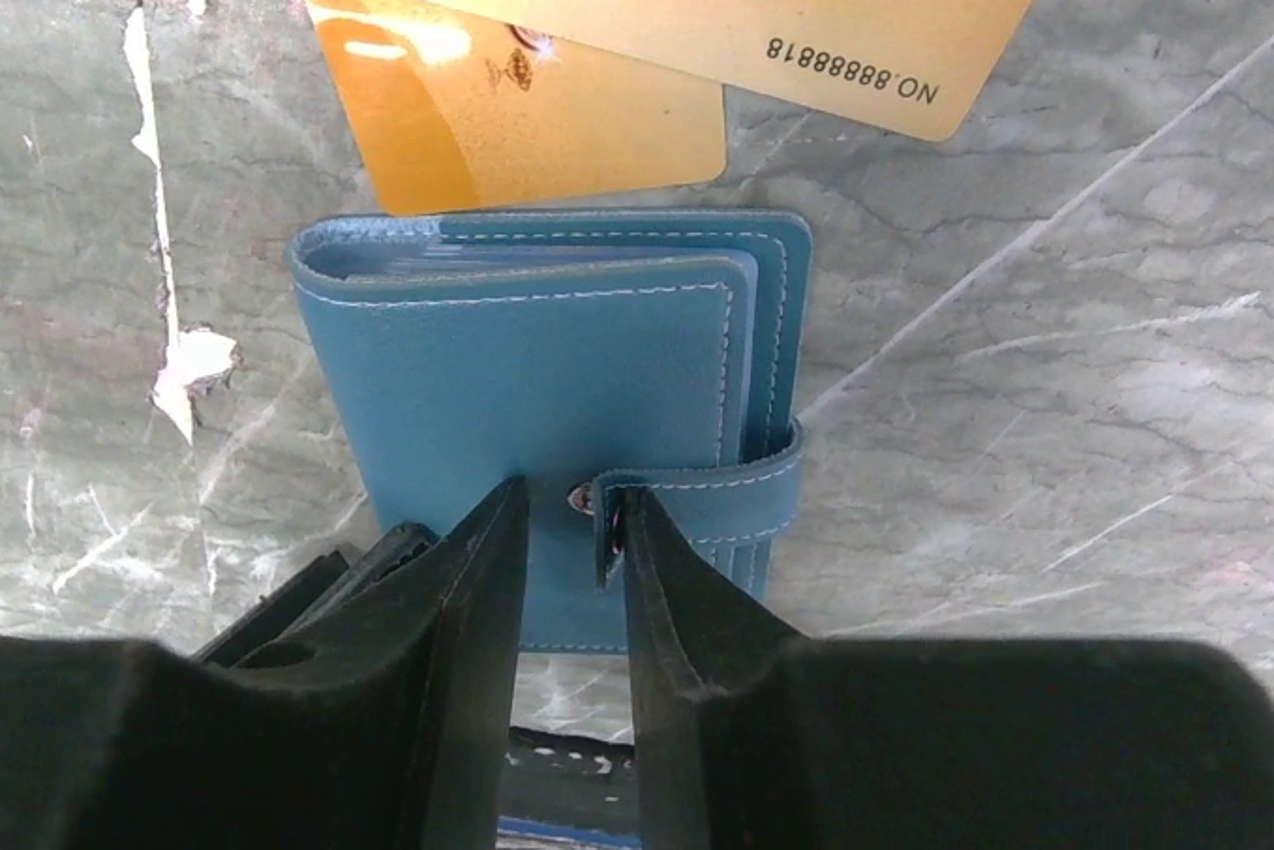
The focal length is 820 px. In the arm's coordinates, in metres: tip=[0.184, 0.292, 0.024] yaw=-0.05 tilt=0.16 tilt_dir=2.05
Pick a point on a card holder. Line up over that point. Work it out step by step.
Card holder: at (543, 353)
Going straight down, the gripper lands at: (570, 498)
Offset right in the picture ≈ -0.004 m
Offset up in the picture ≈ 0.033 m
Picture right, in the arm's axes = (cos(yaw), sin(yaw)) = (cos(-0.05), sin(-0.05)) = (0.999, -0.050)
Picture up, in the arm's axes = (-sin(yaw), cos(yaw)) = (0.050, 0.999)
Move = offset right × picture right + offset up × picture up = -0.004 × (0.999, -0.050) + 0.033 × (0.050, 0.999) = (-0.002, 0.033) m
Goal = tip + move = (0.184, 0.292) + (-0.002, 0.033) = (0.182, 0.325) m
Length of the move = √((-0.002)² + 0.033²) = 0.033 m
Lined up to begin with (within 0.02 m)? 0.033 ≥ 0.02, so no
